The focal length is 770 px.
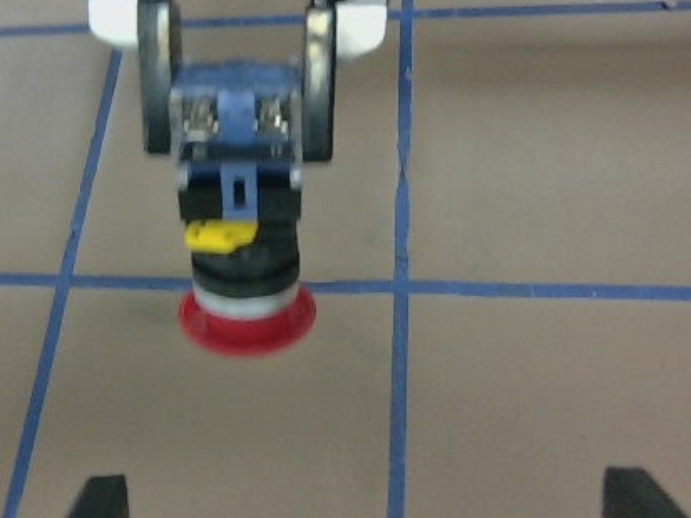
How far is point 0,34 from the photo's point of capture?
0.596m

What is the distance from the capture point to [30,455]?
48.0 cm

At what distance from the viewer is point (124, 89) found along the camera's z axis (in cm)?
57.2

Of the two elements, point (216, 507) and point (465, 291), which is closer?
point (216, 507)

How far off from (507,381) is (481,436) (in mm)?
38

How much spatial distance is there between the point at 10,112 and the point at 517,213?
0.380m

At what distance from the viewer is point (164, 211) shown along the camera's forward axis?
0.535m

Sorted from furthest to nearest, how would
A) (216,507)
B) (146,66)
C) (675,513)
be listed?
(216,507)
(146,66)
(675,513)

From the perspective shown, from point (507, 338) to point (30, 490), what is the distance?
30.8 cm

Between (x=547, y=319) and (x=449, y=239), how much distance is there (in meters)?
0.080

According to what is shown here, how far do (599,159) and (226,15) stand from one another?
298 mm

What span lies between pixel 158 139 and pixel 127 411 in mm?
267

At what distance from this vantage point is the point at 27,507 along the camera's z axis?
47.0 centimetres

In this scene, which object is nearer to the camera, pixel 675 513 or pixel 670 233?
pixel 675 513

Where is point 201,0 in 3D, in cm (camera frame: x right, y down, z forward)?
(-11.4, -20.5, 59.8)

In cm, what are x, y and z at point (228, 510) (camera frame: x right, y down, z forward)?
(-6.9, 14.8, 46.5)

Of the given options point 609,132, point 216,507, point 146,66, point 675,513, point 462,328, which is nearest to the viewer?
point 675,513

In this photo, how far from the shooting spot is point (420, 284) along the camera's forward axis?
1.669 feet

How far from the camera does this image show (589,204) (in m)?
0.523

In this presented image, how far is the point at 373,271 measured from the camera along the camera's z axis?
0.513 metres

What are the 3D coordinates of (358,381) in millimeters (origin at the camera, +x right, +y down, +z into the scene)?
(8, 76, 488)

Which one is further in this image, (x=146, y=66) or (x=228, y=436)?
(x=228, y=436)

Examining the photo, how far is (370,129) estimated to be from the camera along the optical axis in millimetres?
550
